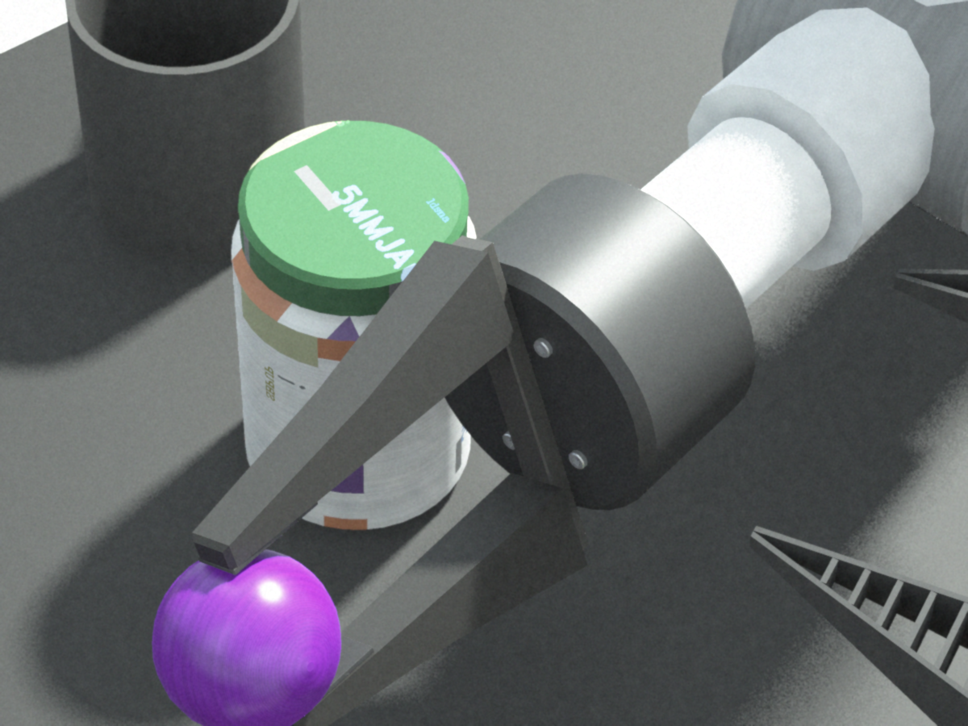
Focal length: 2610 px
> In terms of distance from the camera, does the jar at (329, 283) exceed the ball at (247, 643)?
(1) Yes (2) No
1
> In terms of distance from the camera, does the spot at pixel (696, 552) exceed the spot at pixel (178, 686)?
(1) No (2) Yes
2
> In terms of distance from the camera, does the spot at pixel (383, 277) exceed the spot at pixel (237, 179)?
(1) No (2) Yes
1
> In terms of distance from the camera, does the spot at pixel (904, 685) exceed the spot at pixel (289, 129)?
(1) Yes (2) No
2
